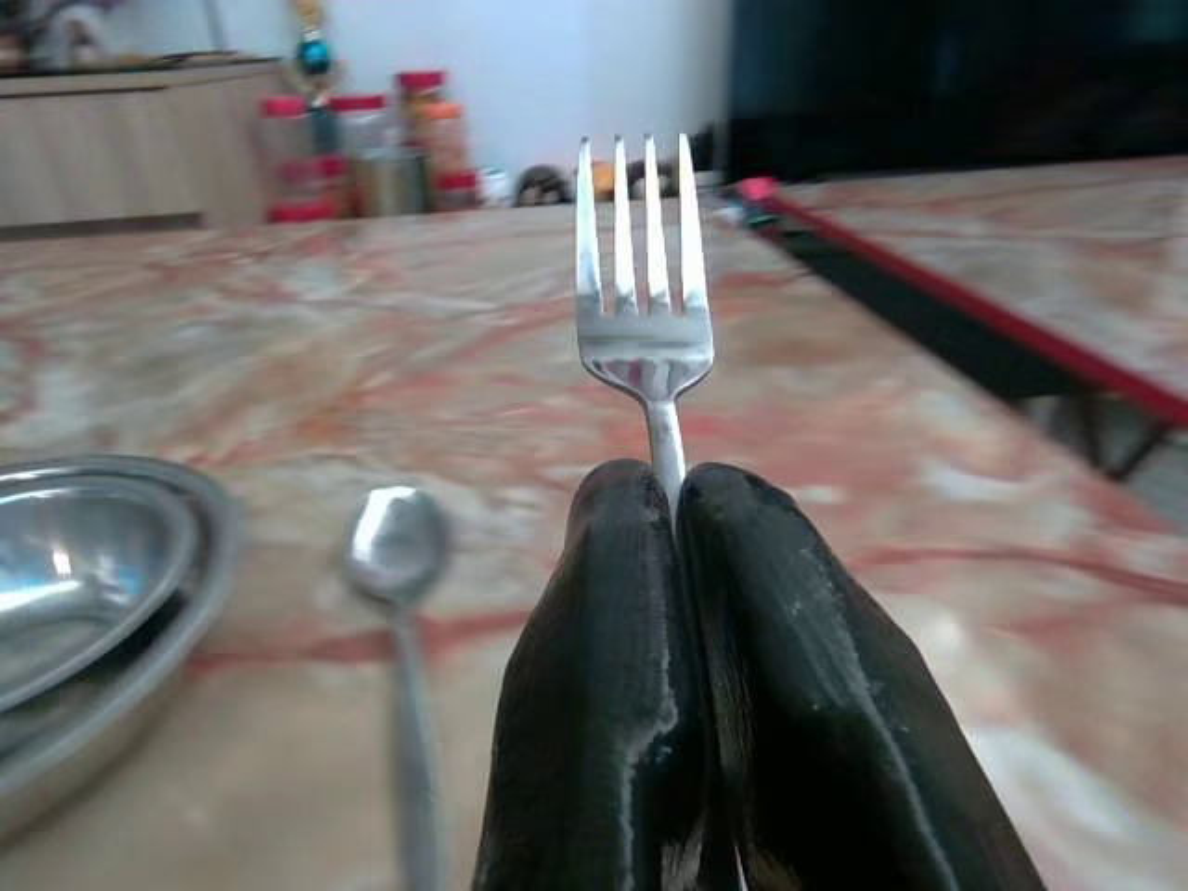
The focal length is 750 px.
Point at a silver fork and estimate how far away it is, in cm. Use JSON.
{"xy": [650, 353], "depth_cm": 12.7}
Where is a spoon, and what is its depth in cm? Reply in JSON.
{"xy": [398, 546], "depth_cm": 28.1}
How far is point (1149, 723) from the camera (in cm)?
21.8
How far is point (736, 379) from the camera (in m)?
0.443
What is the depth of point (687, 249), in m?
0.143
